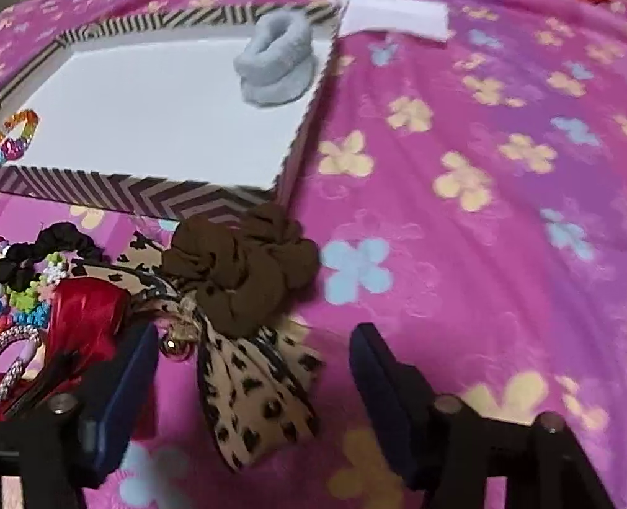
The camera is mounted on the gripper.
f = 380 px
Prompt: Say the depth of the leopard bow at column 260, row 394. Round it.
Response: 12 cm.

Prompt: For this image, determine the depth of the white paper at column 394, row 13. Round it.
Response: 31 cm.

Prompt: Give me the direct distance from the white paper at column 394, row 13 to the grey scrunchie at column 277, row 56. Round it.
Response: 17 cm.

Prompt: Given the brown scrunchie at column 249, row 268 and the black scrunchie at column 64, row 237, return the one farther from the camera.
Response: The black scrunchie.

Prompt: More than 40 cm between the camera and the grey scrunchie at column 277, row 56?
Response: No.

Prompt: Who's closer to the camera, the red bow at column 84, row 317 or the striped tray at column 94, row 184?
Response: The red bow.

